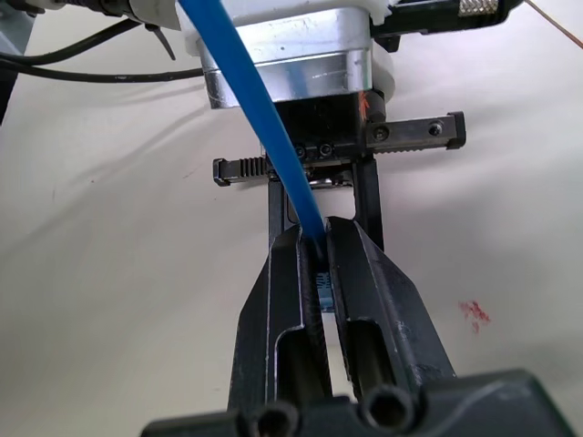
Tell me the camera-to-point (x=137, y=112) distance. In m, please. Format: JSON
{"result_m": 0.272}
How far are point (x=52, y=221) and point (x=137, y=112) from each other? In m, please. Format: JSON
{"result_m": 0.099}
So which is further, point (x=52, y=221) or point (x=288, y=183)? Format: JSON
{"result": "point (x=52, y=221)"}
